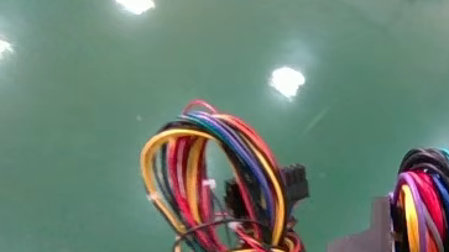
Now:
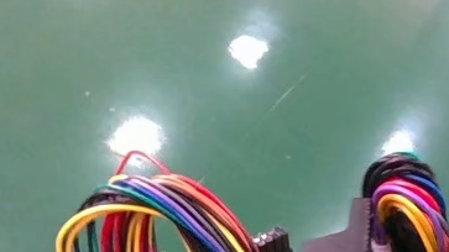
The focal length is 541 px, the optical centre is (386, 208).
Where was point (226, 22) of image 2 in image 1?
[266, 53]
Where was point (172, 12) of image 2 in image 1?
[216, 45]
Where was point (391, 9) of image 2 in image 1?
[422, 36]
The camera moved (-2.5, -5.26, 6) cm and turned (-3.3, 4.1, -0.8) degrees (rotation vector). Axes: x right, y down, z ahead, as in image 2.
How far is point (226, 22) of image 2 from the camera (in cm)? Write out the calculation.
Same point in image 1: (266, 53)
Lens distortion: small
With the camera's turn undone = (266, 53) rotated by (3.3, -4.1, 0.8) degrees = (224, 13)
Parallax in y = 13 - 22 = -9 px, too small to triangulate
Estimated depth ~ 197.7 cm
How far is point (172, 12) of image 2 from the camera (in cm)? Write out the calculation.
Same point in image 1: (216, 45)
Lens distortion: small
With the camera's turn undone = (216, 45) rotated by (3.3, -4.1, 0.8) degrees = (171, 3)
Parallax in y = 3 - 12 = -9 px, too small to triangulate
Estimated depth ~ 185.8 cm
